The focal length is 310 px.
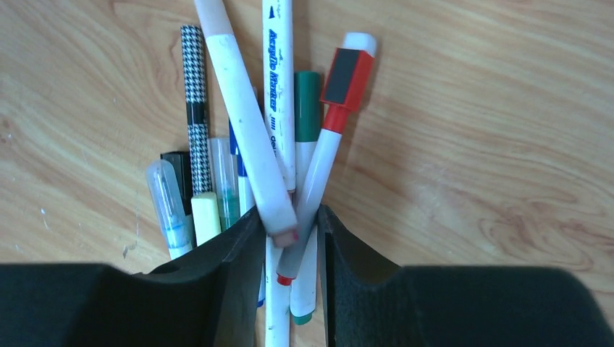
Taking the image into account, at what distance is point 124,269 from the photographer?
0.626ft

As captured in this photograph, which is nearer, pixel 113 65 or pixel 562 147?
pixel 562 147

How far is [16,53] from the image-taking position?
0.591 ft

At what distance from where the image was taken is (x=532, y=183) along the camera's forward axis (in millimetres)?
127

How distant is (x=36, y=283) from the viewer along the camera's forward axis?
3.3cm

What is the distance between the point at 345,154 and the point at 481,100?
6.0 cm

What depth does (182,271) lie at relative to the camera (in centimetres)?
7.1

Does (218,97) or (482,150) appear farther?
(218,97)

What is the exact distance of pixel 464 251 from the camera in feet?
0.456

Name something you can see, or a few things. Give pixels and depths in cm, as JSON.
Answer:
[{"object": "black cap", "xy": [176, 163], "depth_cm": 15.8}, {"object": "green cap", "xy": [307, 101], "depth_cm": 13.4}, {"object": "white pen", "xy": [246, 108], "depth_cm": 13.2}, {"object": "cream cap", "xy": [205, 217], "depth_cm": 15.0}, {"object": "red cap", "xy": [347, 72], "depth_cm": 12.4}]

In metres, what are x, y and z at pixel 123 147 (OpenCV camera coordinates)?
(-0.102, -0.014, 0.174)

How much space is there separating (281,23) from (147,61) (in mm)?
79

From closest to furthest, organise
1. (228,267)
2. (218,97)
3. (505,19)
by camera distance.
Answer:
(228,267), (505,19), (218,97)

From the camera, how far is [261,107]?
0.149m

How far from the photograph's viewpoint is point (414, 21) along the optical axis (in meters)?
0.127

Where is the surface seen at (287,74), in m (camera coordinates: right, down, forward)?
(-0.007, -0.040, 0.130)

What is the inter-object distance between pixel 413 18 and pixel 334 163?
0.069 metres

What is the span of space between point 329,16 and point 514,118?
0.087 meters
